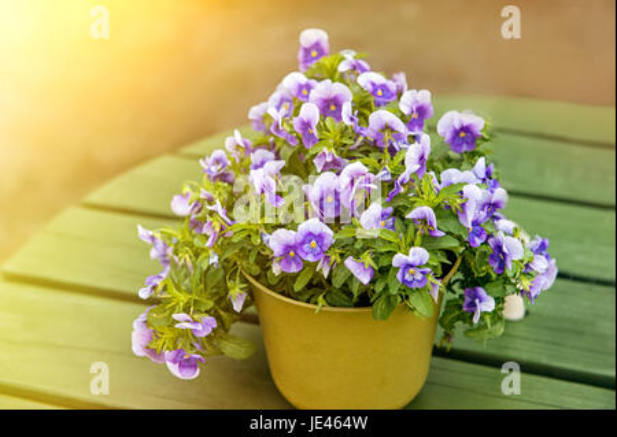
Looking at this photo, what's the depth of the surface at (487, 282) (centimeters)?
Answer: 89.2
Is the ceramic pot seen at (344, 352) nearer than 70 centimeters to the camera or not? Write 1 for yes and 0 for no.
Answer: 0
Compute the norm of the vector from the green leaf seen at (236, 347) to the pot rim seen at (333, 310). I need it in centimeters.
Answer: 9.4
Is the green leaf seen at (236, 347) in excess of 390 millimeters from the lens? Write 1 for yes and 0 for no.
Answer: 1
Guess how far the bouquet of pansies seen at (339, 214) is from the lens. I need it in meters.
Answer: 0.836
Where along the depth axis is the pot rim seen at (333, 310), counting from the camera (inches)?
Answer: 33.2
